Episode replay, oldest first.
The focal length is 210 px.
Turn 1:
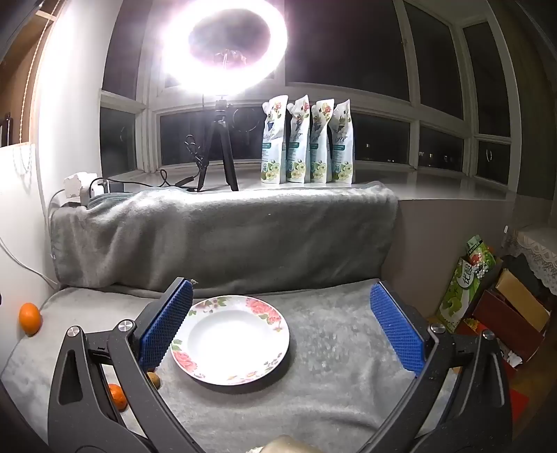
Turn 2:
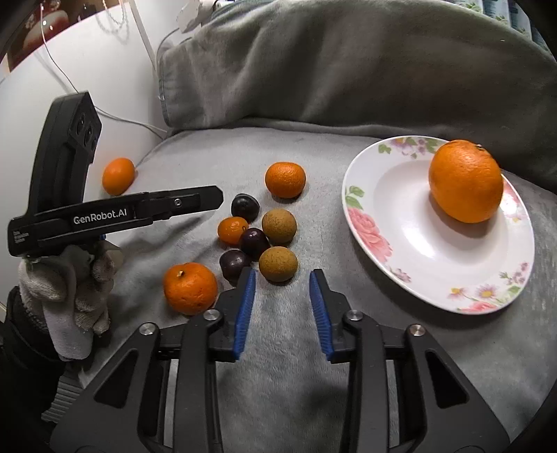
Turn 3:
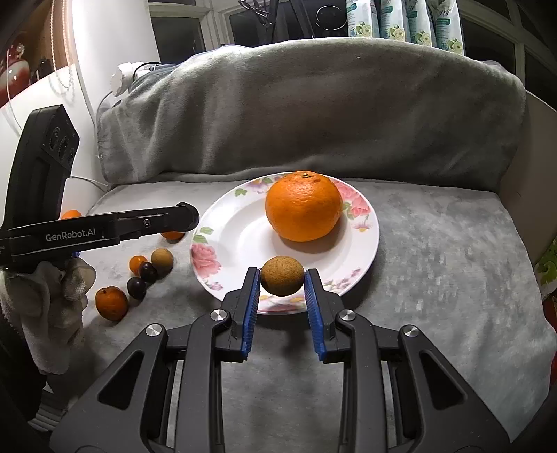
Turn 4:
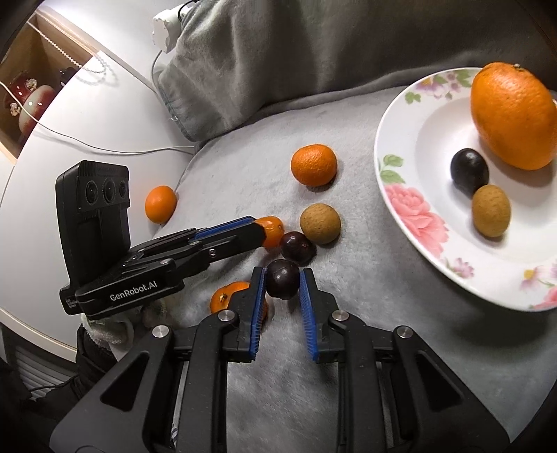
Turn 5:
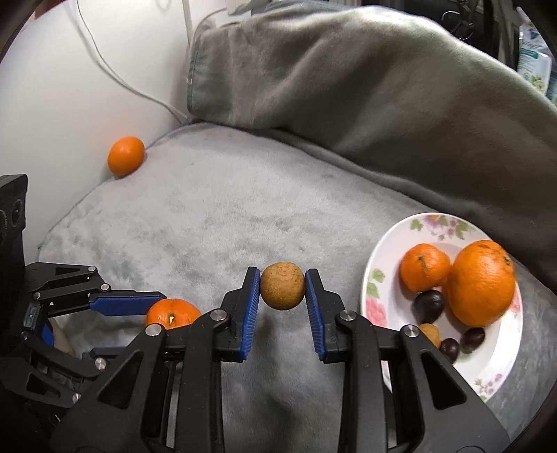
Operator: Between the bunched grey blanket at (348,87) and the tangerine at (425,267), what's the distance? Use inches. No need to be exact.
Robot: 8 in
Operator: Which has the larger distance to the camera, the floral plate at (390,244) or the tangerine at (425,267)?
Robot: The floral plate
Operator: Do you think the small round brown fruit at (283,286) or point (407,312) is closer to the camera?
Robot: The small round brown fruit at (283,286)
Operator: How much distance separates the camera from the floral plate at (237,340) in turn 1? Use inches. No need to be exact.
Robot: 12 in
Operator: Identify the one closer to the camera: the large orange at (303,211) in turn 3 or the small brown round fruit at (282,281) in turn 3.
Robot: The small brown round fruit
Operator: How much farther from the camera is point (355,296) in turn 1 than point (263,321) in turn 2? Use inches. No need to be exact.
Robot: 10 in
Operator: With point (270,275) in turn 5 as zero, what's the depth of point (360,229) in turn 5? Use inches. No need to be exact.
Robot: 3 in
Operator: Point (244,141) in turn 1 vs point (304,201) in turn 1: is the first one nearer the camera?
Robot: No
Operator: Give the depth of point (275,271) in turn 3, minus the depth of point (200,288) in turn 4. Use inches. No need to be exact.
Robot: -4 in
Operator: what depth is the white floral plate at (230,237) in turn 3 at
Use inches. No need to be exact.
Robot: 9 in
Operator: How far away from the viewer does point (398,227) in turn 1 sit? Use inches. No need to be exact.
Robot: 17 in
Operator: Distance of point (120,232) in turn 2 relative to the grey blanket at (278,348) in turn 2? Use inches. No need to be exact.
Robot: 10 in
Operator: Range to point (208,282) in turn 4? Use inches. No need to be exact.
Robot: 8 in
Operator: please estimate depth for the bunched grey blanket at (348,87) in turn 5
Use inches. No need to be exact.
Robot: 8 in
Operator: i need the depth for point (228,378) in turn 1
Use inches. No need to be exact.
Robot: 8 in
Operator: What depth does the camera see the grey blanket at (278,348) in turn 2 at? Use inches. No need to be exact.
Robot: 5 in
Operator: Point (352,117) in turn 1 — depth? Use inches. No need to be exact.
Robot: 43 in
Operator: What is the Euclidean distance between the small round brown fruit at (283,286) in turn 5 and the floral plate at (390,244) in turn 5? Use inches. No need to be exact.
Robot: 4 in
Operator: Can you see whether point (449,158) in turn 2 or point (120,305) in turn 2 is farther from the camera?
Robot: Point (120,305) in turn 2
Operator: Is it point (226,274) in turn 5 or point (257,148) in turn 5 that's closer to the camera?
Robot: Point (226,274) in turn 5
